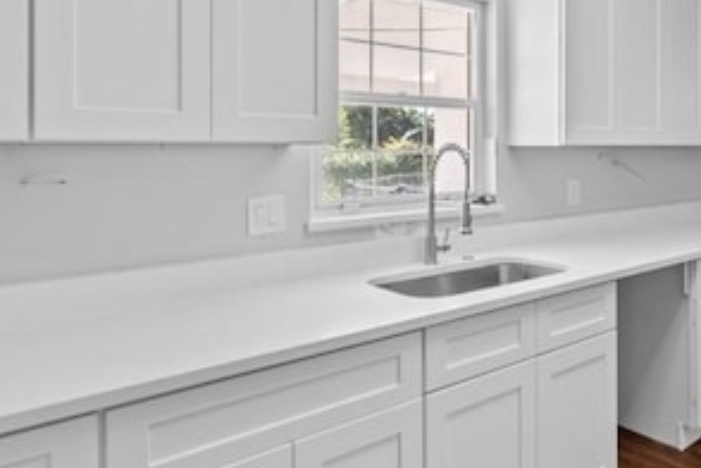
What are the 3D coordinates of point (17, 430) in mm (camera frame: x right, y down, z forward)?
(-545, 324, 1244)

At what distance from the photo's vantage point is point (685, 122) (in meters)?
3.14

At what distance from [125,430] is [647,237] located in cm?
252

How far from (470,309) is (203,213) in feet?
2.84

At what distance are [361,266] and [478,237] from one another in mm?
597

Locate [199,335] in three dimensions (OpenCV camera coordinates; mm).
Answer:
(-335, 227, 1621)

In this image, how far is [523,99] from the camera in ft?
8.87

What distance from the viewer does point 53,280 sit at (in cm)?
185

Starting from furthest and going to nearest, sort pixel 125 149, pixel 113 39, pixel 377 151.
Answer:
pixel 377 151, pixel 125 149, pixel 113 39

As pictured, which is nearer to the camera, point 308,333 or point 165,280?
point 308,333

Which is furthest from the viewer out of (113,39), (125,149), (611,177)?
(611,177)

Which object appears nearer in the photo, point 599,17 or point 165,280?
point 165,280

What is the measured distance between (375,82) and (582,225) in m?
1.35

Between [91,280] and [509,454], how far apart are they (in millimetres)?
1285

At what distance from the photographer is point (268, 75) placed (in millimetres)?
1824

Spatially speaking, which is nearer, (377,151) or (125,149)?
(125,149)

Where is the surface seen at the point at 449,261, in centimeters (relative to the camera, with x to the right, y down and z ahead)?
(40, 10, 250)

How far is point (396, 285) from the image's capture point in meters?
2.35

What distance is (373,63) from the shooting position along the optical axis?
2.49m

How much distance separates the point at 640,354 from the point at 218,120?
2132mm

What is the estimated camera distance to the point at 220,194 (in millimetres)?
2103

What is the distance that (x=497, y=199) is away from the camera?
110 inches

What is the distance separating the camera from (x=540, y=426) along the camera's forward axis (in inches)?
81.0
